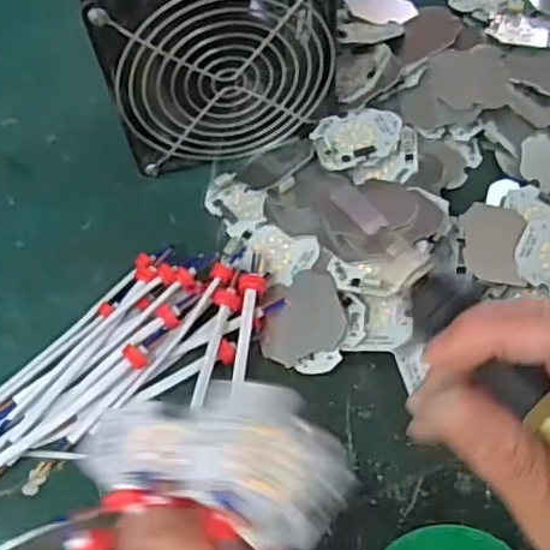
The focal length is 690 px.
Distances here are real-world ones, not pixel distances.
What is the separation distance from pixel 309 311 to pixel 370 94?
144 mm

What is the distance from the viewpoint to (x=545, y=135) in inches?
15.62

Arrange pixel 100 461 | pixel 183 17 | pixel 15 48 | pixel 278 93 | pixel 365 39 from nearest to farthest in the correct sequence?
pixel 100 461 → pixel 183 17 → pixel 278 93 → pixel 365 39 → pixel 15 48

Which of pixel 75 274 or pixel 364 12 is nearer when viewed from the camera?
pixel 75 274

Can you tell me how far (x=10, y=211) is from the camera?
0.416m

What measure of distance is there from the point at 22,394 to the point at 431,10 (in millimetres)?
341

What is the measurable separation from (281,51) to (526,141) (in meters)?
0.149

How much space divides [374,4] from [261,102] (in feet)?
0.465

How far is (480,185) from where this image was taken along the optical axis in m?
0.401

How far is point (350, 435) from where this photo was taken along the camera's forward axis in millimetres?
332

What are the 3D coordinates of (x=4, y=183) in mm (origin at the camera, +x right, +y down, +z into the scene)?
(-155, -52, 426)

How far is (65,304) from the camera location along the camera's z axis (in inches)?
15.03

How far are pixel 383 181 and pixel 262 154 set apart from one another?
75 millimetres

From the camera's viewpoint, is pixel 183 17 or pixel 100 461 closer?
pixel 100 461

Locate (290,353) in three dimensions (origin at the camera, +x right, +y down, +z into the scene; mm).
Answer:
(8, 41, 354)

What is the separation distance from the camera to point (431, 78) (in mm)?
418

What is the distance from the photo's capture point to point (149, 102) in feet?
1.221

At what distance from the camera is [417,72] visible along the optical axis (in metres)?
0.422

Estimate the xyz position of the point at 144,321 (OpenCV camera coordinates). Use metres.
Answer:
(-0.065, 0.024, 0.359)

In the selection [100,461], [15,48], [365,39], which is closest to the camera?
[100,461]

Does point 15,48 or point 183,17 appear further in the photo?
point 15,48

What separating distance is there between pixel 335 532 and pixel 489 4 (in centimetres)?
34.8

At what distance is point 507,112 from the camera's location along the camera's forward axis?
40.5 centimetres
